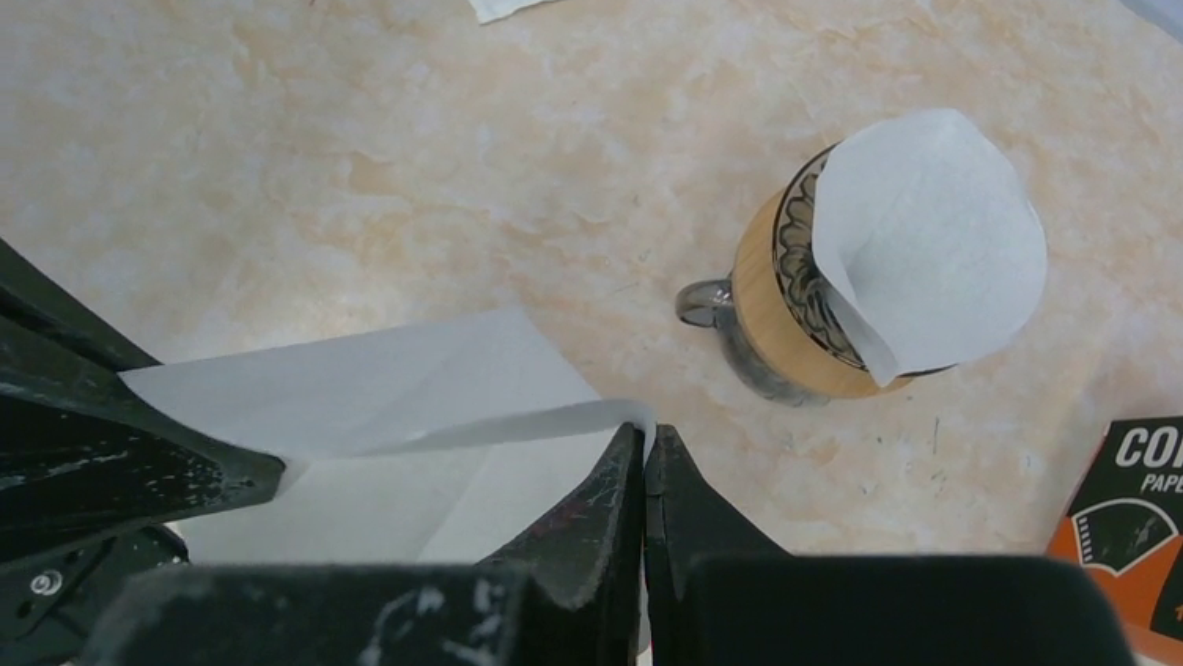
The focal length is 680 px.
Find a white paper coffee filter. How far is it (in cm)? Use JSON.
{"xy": [928, 241], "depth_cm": 32.0}
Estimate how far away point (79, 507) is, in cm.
13.4
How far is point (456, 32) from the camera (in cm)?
47.1
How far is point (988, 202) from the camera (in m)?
0.294
